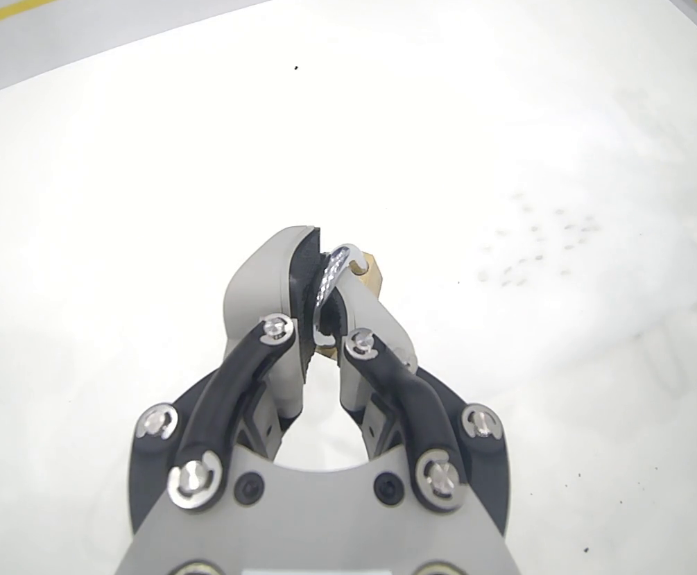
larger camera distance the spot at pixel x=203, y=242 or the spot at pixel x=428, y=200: the spot at pixel x=428, y=200
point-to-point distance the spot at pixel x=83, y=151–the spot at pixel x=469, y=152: 30 cm
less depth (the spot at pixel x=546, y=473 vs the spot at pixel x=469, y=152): the spot at pixel x=546, y=473
